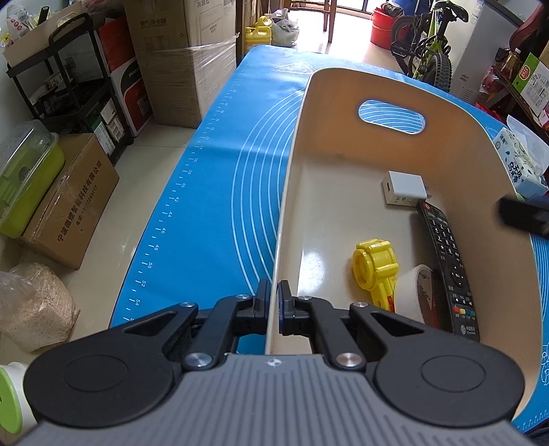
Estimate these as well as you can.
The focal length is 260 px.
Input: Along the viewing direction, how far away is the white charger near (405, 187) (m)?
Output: Approximately 0.256 m
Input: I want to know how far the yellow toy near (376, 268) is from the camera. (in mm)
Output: Approximately 191 mm
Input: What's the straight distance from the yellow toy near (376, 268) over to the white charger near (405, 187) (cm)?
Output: Approximately 11.9 cm
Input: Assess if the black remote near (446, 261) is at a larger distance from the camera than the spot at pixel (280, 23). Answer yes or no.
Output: No
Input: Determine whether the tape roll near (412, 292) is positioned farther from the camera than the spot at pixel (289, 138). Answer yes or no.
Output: No
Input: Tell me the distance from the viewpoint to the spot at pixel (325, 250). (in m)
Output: Approximately 0.239 m
